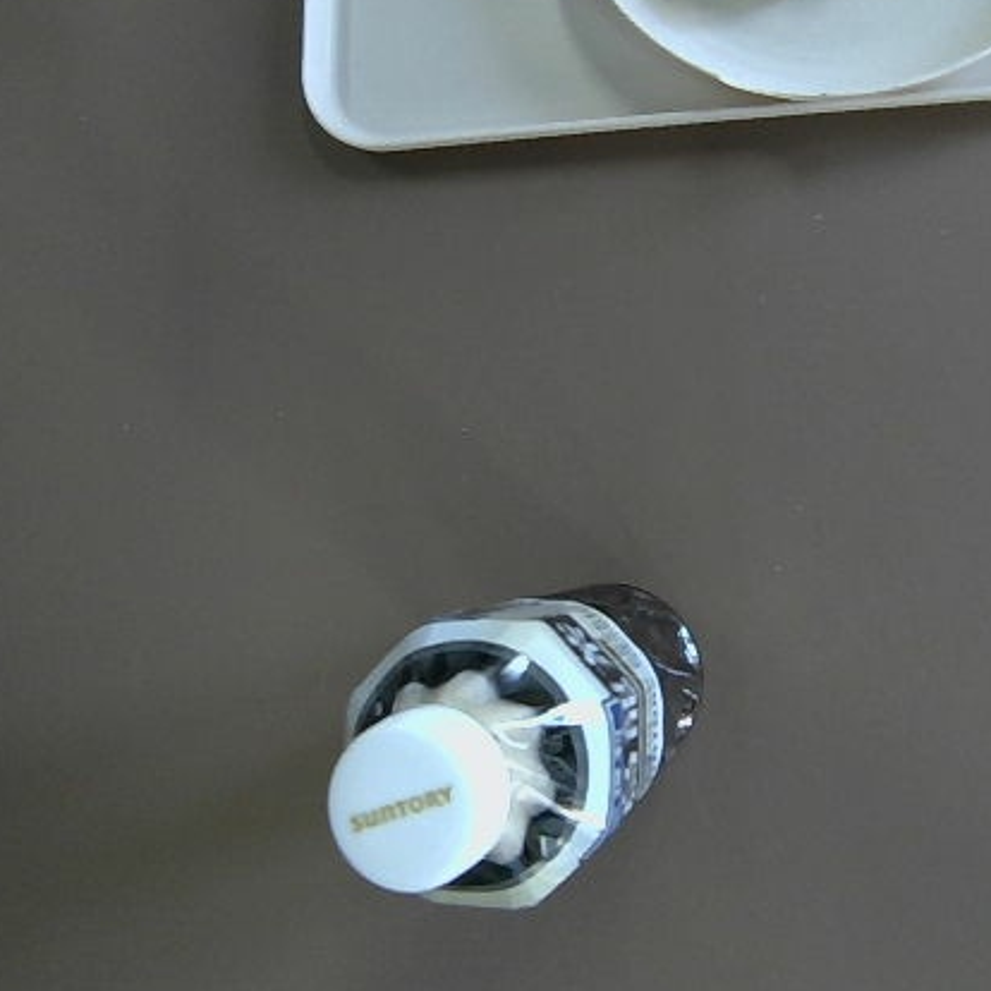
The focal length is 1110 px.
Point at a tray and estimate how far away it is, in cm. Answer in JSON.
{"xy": [458, 17], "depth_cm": 44.2}
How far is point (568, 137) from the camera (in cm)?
42.7
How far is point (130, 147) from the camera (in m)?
0.473
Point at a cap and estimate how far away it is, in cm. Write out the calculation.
Location: (422, 781)
Opposite edges: (351, 864), (485, 730)
Apparent size = √((485 − 351)² + (864 − 730)²) = 190 px
Real size ≈ 3.6 cm
Depth = focal length × real size ÷ apparent size = 1110 × 3.6 ÷ 190 = 21.0 cm
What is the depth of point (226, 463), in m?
0.446
